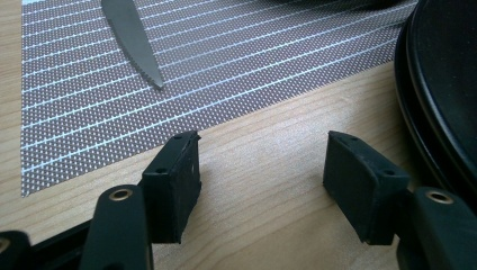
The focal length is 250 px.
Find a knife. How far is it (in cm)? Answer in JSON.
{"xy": [144, 65], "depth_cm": 14.0}
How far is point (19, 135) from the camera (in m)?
0.118
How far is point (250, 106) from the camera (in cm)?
12.7
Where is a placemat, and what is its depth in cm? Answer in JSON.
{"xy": [249, 52], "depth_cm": 14.7}
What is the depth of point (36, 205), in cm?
10.1
